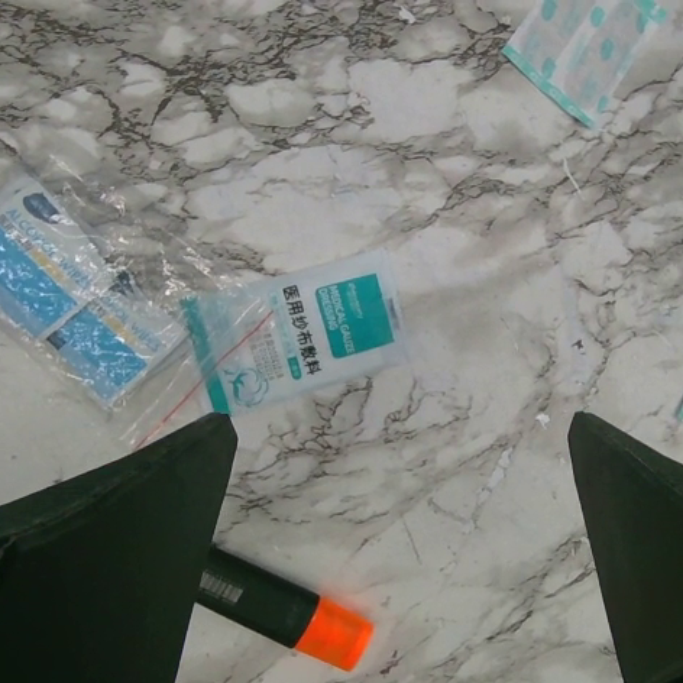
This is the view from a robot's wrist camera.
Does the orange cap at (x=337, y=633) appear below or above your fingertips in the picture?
The orange cap at (x=337, y=633) appears below the fingertips in the picture.
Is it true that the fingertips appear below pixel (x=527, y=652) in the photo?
No.
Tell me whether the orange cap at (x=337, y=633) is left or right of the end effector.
Pretty sure it's left.
